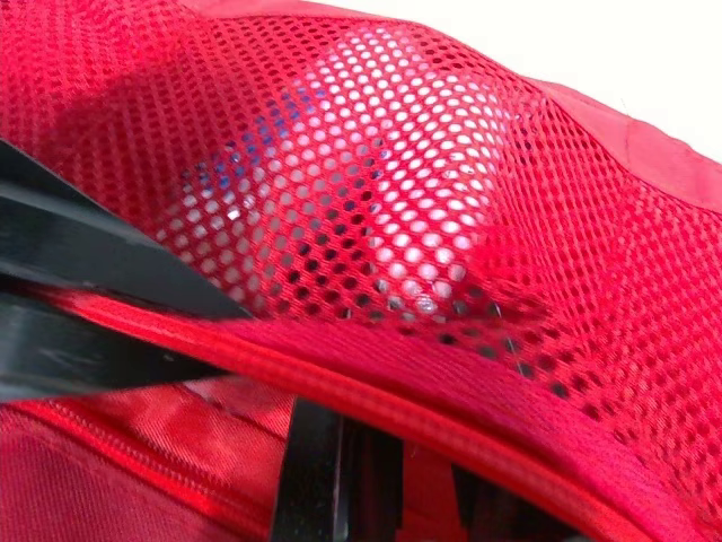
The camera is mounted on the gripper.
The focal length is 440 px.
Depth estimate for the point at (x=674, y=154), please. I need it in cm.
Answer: Around 15.0 centimetres.
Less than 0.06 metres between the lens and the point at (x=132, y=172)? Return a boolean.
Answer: False
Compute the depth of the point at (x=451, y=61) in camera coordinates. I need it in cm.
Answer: Around 13.9 centimetres.
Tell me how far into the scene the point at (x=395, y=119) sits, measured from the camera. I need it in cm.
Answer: Around 12.3 centimetres.
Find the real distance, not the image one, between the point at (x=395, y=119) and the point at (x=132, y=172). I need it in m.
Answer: Around 0.071 metres.
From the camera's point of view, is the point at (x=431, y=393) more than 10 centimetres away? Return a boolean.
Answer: False
